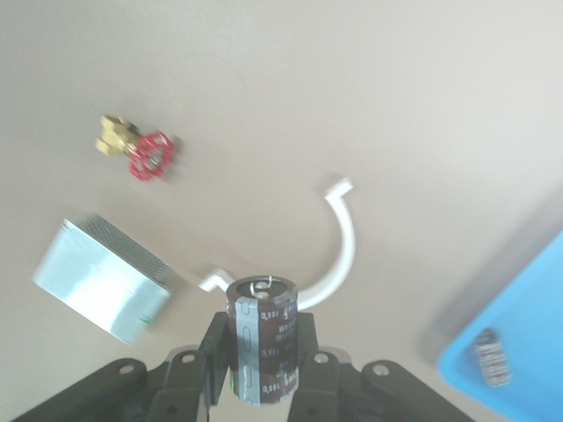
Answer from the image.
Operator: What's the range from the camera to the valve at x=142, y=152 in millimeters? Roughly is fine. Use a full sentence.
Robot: The depth at the valve at x=142, y=152 is 316 millimeters.
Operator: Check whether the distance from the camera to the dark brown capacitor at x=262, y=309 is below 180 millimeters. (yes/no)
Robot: Yes.
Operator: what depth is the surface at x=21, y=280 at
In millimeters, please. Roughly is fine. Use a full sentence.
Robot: In this image, the depth of the surface at x=21, y=280 is roughly 432 millimeters.
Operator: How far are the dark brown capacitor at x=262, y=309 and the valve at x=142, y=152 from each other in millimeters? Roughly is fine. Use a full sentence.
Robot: Taking depth into account, the dark brown capacitor at x=262, y=309 and the valve at x=142, y=152 are 245 millimeters apart.
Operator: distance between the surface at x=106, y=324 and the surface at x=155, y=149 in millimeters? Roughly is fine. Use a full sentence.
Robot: Measured point to point, the surface at x=106, y=324 and the surface at x=155, y=149 are 218 millimeters apart.
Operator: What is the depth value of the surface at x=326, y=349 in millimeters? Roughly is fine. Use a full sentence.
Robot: The surface at x=326, y=349 appears at a camera distance of 128 millimeters.
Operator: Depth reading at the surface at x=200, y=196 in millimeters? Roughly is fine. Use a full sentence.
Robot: In camera coordinates, the surface at x=200, y=196 has a depth of 372 millimeters.
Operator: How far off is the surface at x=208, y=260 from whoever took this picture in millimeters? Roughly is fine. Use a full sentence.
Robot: The surface at x=208, y=260 sits 396 millimeters from the camera.
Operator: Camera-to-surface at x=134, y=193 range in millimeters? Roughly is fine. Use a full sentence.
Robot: The depth of the surface at x=134, y=193 is 379 millimeters.
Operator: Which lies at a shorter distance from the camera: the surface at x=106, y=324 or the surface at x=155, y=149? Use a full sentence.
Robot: Weighing the surface at x=106, y=324 against the surface at x=155, y=149 for camera distance, the nearer is the surface at x=155, y=149.
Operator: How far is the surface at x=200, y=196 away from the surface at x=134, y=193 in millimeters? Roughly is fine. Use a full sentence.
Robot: The distance from the surface at x=200, y=196 to the surface at x=134, y=193 is 76 millimeters.
